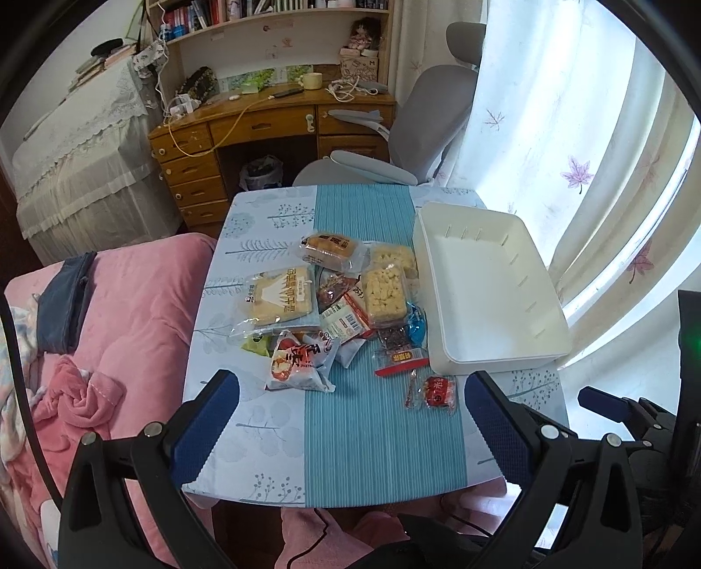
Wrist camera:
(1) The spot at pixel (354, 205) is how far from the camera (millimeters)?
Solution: 600 mm
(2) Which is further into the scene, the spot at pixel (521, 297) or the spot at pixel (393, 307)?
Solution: the spot at pixel (521, 297)
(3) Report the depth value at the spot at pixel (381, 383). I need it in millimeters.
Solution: 384 mm
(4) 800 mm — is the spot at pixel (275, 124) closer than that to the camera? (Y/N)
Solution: N
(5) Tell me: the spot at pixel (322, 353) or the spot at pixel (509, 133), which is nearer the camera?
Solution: the spot at pixel (322, 353)
